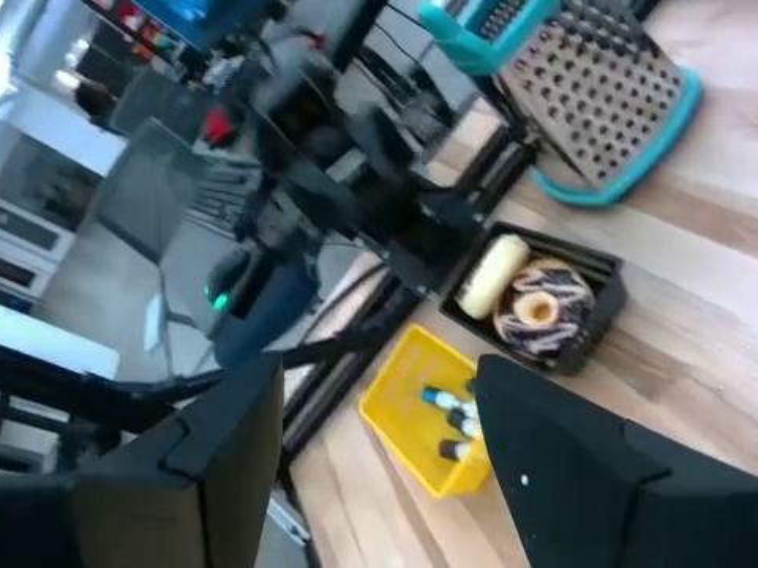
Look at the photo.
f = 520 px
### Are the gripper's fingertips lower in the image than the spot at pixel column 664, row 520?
No.

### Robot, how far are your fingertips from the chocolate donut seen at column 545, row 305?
36.8 cm.

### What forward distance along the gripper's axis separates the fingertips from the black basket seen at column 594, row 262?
31.1 cm.

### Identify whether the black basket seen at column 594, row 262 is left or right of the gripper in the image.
Right.

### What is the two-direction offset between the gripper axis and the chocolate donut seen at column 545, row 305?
Right: 16.8 cm, down: 11.3 cm.

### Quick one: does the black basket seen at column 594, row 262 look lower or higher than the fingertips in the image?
Higher.

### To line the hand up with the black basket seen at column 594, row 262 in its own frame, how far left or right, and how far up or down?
Right: 20.4 cm, down: 7.6 cm.

